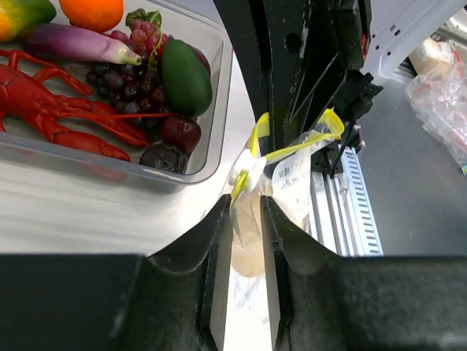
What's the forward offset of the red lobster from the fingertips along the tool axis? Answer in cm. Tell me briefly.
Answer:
18.9 cm from the fingertips.
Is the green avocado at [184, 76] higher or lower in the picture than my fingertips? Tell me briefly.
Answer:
In the picture, the green avocado at [184, 76] appears higher than the fingertips.
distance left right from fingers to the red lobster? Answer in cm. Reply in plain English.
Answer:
25.1 cm to the left to line up with the red lobster.
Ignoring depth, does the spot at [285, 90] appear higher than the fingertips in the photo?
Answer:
Yes.
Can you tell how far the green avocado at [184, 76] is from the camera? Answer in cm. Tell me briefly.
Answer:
Somewhere near 37.7 cm.
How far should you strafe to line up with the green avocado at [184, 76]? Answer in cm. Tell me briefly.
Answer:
Close to 8.4 cm to the left.
